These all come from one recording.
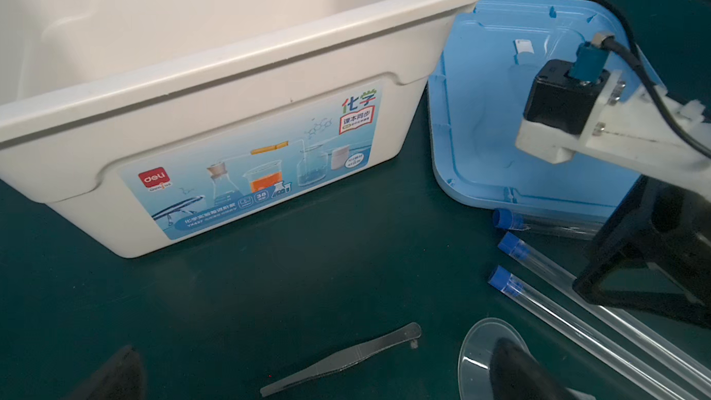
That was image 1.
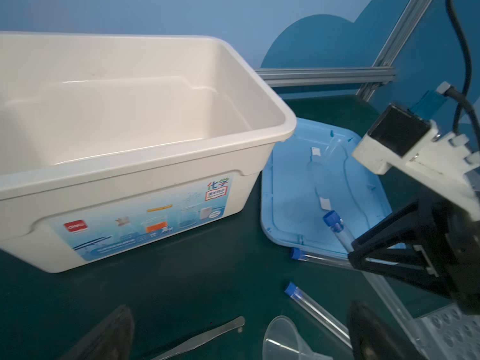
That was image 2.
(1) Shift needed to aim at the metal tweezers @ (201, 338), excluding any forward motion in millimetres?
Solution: left by 40 mm, down by 164 mm
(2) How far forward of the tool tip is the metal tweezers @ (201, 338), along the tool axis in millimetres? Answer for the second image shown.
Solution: roughly 88 mm
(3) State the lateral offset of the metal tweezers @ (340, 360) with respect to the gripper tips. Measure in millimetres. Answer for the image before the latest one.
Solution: right by 21 mm
